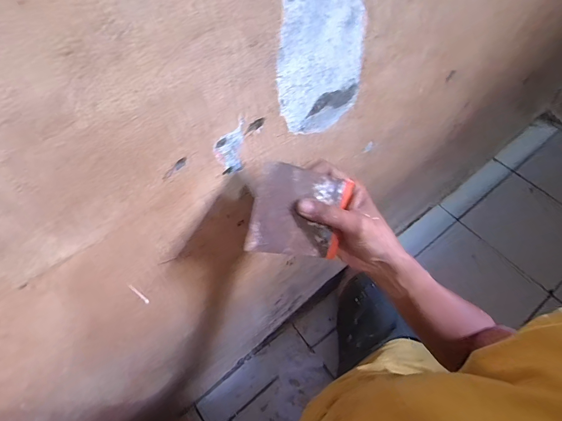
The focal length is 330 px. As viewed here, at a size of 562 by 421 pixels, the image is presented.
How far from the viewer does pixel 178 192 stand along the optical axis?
0.834 ft

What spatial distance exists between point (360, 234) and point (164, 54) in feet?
0.689

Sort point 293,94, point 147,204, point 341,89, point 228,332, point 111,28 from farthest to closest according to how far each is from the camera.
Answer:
point 228,332 → point 341,89 → point 293,94 → point 147,204 → point 111,28

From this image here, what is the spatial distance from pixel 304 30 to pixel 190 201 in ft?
0.499

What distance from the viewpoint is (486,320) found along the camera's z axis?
1.297 feet

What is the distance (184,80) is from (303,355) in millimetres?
786

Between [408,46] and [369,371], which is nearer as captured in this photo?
[408,46]

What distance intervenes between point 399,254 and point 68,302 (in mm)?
292

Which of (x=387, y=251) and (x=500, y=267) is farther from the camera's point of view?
(x=500, y=267)

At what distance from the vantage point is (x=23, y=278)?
0.700 ft

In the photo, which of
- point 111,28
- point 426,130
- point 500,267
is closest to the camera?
point 111,28

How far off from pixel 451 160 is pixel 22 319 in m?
1.263

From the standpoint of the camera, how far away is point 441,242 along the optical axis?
1159 mm

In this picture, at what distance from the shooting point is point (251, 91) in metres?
0.233

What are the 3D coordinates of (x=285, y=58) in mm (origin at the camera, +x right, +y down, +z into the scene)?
(3, -107, 234)

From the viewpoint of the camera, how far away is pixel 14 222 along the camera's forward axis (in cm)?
18.3

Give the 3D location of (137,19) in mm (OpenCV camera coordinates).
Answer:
(-66, -88, 155)

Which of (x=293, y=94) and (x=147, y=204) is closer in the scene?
(x=147, y=204)

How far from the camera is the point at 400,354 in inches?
22.81

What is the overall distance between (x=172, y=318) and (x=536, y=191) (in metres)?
1.193

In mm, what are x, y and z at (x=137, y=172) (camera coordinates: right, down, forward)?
(-92, -25, 216)

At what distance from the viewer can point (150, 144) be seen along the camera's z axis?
208mm

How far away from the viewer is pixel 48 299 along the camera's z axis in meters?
0.241
